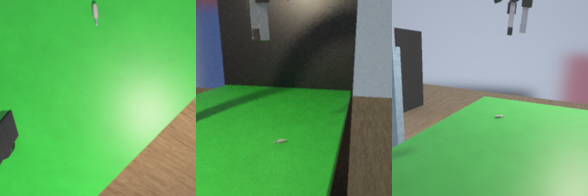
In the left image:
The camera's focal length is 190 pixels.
distance from camera to the plug near (x=95, y=13)? Use a full sentence.
=> The plug near (x=95, y=13) sits 33.6cm from the camera.
i need the depth for point (x=172, y=104)
Use a full sentence.
=> Point (x=172, y=104) appears at a camera distance of 41.8cm.
Judge whether point (x=80, y=40) lies more than 17cm away from the camera. (Y/N)
=> Y
From the plug near (x=95, y=13), how far is point (x=85, y=25)? Use a full sentence.
=> The Euclidean distance from the plug near (x=95, y=13) to point (x=85, y=25) measures 3.2cm.
How far is point (x=85, y=25) from where the picture was taken? Use a full sentence.
=> The z-distance from the camera to point (x=85, y=25) is 35.6cm.
camera distance: point (x=25, y=39) less than point (x=90, y=187)? (Y/N)
=> Y
What is the depth value of point (x=97, y=37)? Use a full sentence.
=> The distance between the camera and point (x=97, y=37) comes out to 36.5cm.
